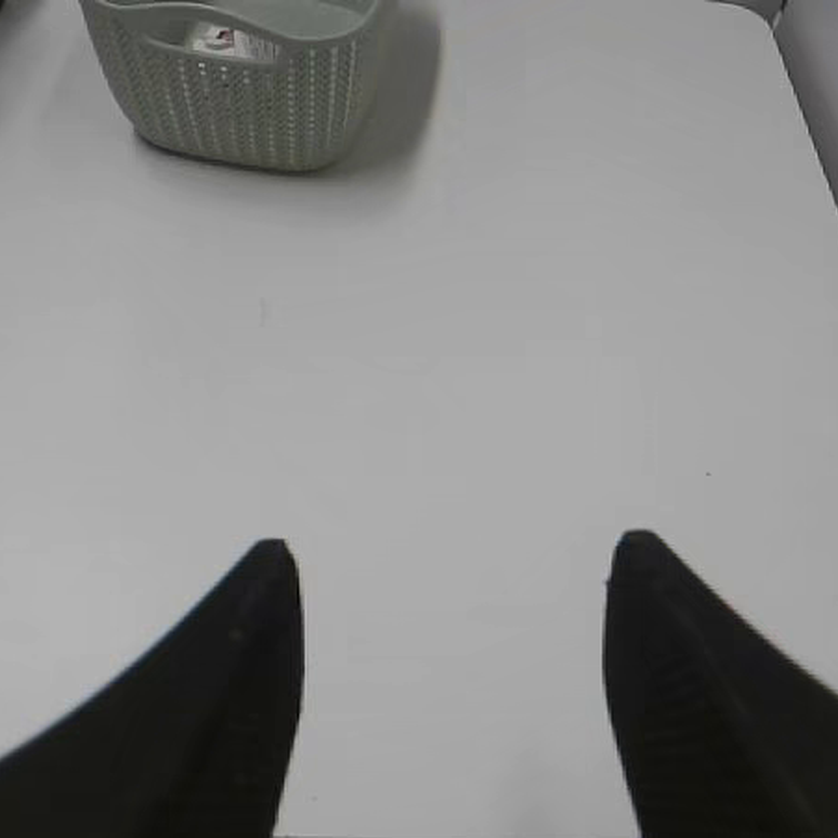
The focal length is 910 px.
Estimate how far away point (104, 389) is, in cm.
39.9
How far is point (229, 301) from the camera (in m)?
0.44
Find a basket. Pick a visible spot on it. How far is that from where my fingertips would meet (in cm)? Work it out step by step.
Where the fingertips would meet: at (461, 603), depth ≈ 12.1 cm
Basket: at (274, 93), depth ≈ 44.8 cm
Forward = object depth - fingertip depth = 44.8 - 12.1 = 32.7 cm
Right of the fingertips ≈ -9.5 cm
Down from the fingertips ≈ -18.1 cm
Straight-line distance = √(forward² + right² + down²) = √(32.7² + (-9.5)² + (-18.1)²) = 38.6 cm
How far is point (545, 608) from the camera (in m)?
0.36
